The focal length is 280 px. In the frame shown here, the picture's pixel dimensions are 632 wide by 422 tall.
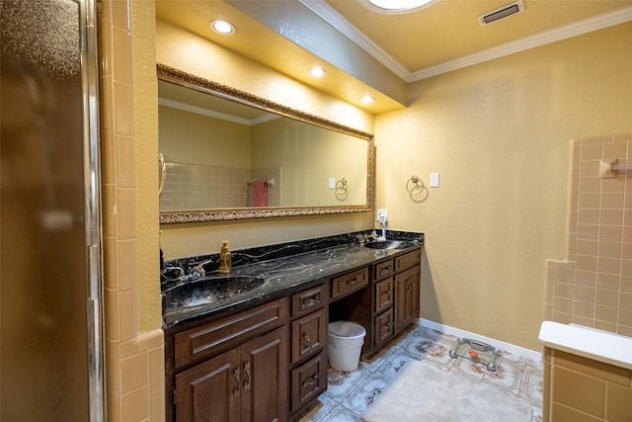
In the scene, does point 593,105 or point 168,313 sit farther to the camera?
point 593,105

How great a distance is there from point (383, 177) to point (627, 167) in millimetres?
1733

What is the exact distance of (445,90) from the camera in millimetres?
2572

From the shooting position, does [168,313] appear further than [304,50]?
No

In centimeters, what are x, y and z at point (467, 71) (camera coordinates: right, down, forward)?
(131, -120, 246)

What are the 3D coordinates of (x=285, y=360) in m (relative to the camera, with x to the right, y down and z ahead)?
(-0.15, 0.75, 1.44)

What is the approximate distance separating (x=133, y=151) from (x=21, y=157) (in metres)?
0.23

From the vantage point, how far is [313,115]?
2299 millimetres

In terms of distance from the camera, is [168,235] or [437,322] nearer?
[168,235]

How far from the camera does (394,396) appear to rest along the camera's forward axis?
1812 millimetres

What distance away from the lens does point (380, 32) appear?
205 cm

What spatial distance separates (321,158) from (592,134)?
1929 millimetres

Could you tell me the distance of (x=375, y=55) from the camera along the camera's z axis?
2.30 m

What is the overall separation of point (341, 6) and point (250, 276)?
1733 millimetres

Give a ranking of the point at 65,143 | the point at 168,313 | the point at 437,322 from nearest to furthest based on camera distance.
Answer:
the point at 65,143, the point at 168,313, the point at 437,322

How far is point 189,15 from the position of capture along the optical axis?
1.41 metres

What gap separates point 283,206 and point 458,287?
1754 mm

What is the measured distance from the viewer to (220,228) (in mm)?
1768

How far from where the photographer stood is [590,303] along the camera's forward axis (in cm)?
198

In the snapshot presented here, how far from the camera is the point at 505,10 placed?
1808mm

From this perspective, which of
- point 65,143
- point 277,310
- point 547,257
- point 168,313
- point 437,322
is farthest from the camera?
point 437,322

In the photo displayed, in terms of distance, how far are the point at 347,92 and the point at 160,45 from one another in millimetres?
1422

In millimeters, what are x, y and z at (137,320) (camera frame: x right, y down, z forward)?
(-529, 326, 846)
